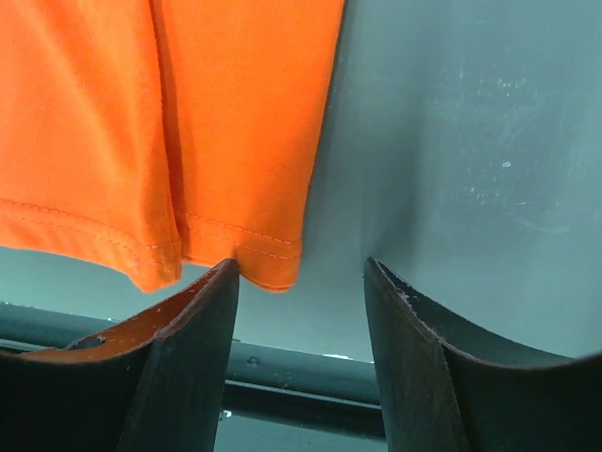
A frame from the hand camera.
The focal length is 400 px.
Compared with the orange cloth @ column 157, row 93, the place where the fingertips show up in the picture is lower.
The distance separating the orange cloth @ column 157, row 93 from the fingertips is 8.0 centimetres.
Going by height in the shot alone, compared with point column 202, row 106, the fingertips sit lower.
